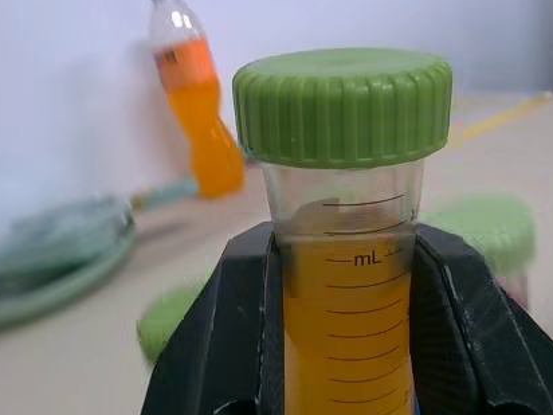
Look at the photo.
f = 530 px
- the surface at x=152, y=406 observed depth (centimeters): 6.2
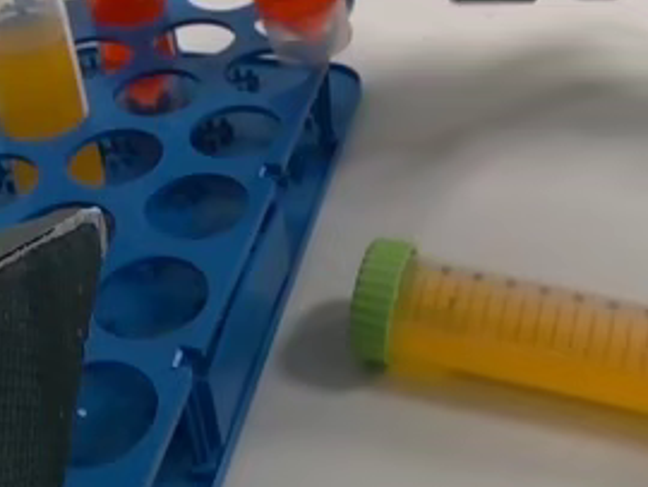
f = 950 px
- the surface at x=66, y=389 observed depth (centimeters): 9.2
